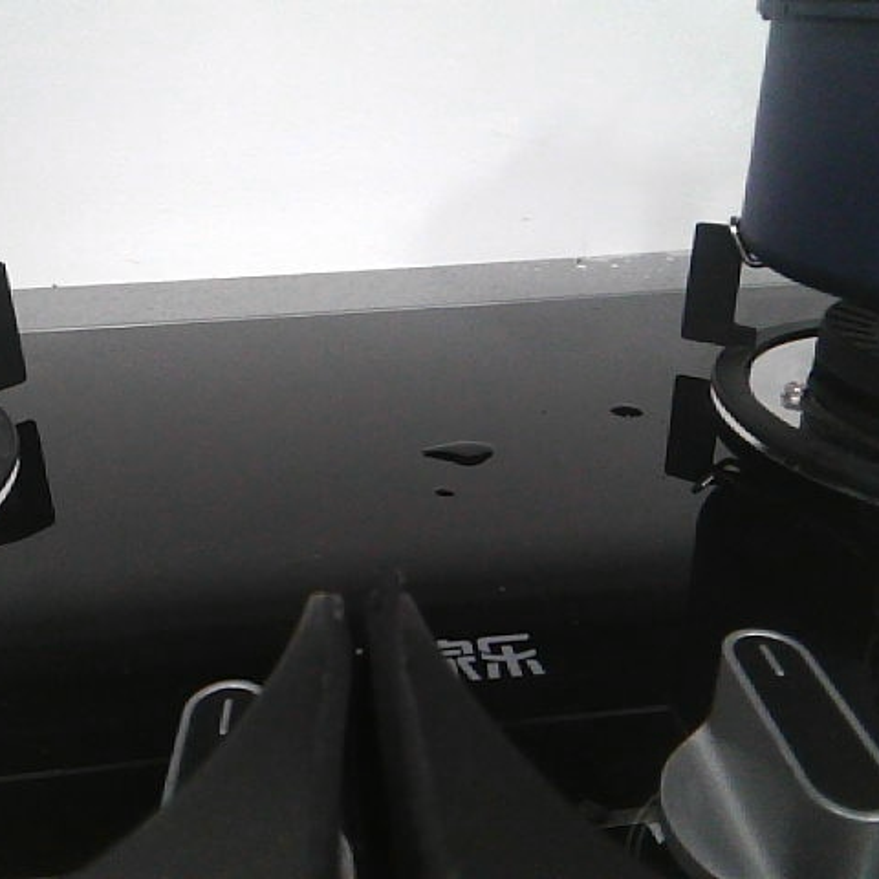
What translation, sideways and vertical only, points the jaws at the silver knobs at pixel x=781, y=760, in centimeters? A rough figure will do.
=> 7 centimeters to the right, 3 centimeters down
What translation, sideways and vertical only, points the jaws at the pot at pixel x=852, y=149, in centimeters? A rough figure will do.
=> 15 centimeters to the right, 5 centimeters up
